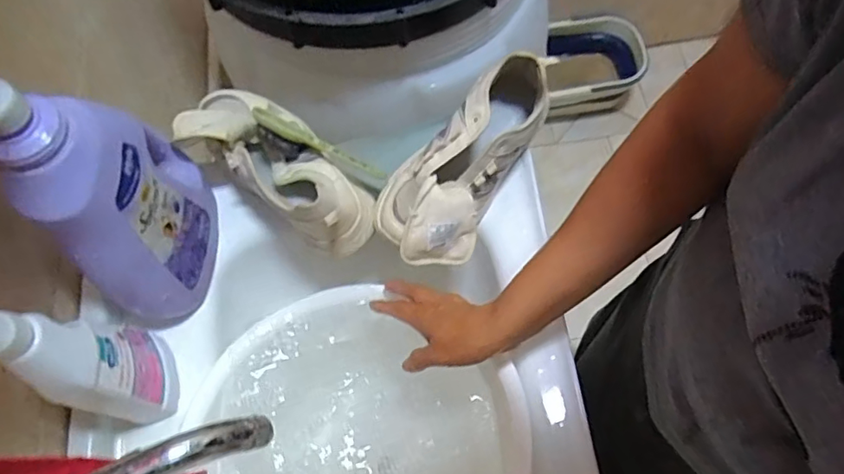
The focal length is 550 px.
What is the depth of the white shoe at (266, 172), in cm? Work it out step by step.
Edge pixels: (185, 110), (369, 239)
Physical span parallel to the image plane ≈ 24.3 cm
Span in pixels = √((369 − 185)² + (239 − 110)²) = 225 px
Depth = focal length × physical span ÷ span in pixels = 550 × 24.3 ÷ 225 = 59.4 cm
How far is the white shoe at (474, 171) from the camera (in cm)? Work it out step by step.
Edge pixels: (524, 52), (408, 264)
Physical span parallel to the image plane ≈ 25.3 cm
Span in pixels = √((524 − 408)² + (264 − 52)²) = 242 px
Depth = focal length × physical span ÷ span in pixels = 550 × 25.3 ÷ 242 = 57.5 cm
